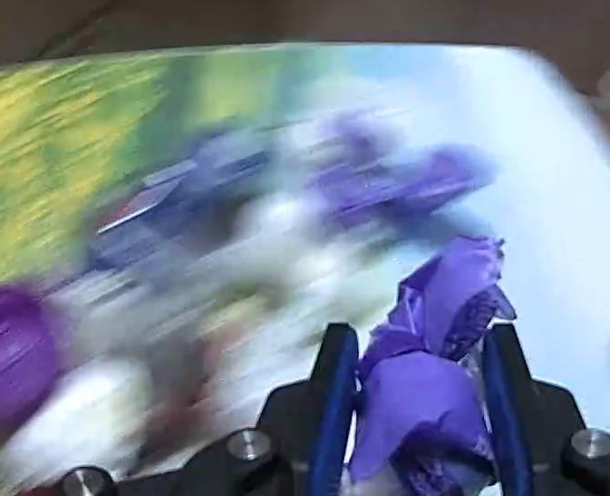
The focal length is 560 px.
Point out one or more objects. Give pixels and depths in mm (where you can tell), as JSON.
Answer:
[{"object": "crumpled purple wrapper", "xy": [430, 381]}, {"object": "purple lid", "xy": [0, 354], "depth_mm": 257}, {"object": "table", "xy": [566, 127], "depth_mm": 399}]

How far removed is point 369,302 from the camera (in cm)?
28.8

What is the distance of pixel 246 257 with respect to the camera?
0.924ft

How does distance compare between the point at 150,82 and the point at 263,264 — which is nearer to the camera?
the point at 263,264

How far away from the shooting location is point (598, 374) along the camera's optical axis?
246 millimetres

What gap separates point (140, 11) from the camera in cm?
74.9

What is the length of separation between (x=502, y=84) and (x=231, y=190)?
285 mm

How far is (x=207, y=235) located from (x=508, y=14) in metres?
1.10

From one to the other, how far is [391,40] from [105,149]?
102.9 centimetres

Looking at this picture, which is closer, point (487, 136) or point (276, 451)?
point (276, 451)

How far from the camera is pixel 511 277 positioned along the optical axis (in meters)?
0.29

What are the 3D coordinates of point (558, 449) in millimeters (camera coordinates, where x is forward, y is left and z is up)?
(74, -37, -32)

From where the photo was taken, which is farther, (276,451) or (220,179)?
(220,179)

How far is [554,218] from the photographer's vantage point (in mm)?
327

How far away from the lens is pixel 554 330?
267mm

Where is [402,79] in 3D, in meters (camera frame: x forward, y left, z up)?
(0.447, -0.080, 0.141)

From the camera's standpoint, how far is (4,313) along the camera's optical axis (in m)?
0.27

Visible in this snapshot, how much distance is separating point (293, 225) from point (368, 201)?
0.139ft
